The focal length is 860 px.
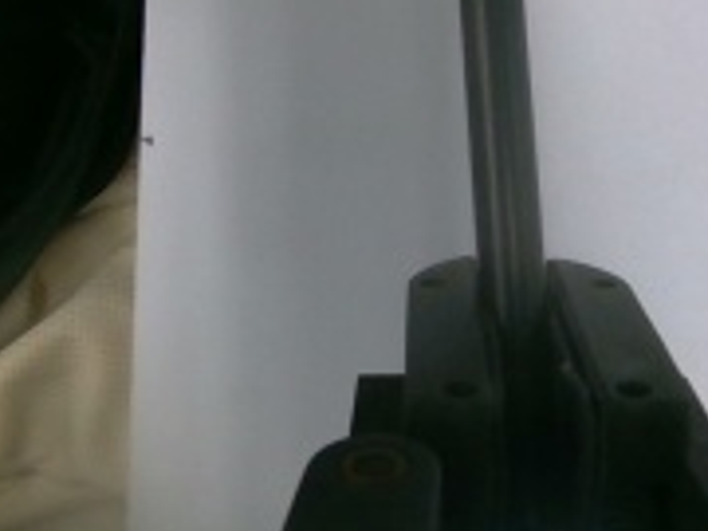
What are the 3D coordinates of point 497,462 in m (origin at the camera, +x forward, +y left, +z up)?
(0.079, -0.014, -0.018)

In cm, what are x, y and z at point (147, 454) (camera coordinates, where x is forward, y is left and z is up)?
(19.9, 4.6, -4.3)

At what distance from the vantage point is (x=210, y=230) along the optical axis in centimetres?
19.5

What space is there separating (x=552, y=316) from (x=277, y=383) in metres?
0.10

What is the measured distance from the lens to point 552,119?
17.3 centimetres

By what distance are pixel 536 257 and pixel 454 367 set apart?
0.088 feet

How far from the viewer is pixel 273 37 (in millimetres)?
191

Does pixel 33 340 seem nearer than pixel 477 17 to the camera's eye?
No

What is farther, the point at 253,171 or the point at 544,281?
the point at 253,171

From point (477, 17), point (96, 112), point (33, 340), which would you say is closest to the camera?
point (477, 17)

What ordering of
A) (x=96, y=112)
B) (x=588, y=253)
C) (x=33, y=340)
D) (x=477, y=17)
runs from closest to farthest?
(x=477, y=17), (x=588, y=253), (x=33, y=340), (x=96, y=112)

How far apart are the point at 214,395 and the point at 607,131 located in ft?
0.34

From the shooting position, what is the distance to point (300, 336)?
0.19 m

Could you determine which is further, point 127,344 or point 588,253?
point 127,344

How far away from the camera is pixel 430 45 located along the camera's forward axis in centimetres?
18.1

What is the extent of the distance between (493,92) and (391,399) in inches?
1.58

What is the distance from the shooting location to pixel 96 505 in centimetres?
28.2

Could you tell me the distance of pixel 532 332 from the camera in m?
0.10

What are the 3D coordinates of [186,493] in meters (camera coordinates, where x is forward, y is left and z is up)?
(0.197, 0.037, -0.052)

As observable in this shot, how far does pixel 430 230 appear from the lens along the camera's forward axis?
0.18m

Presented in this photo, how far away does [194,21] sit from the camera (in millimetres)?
196

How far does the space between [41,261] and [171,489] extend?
10.7 cm
